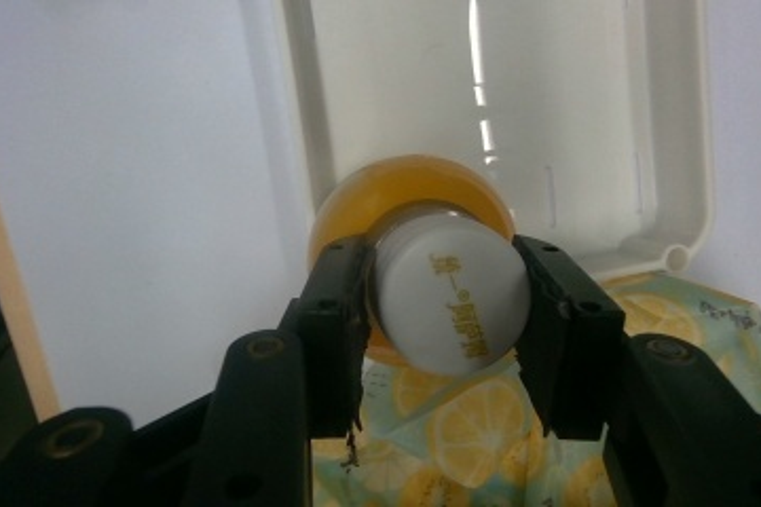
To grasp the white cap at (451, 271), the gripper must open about 3.0 cm.
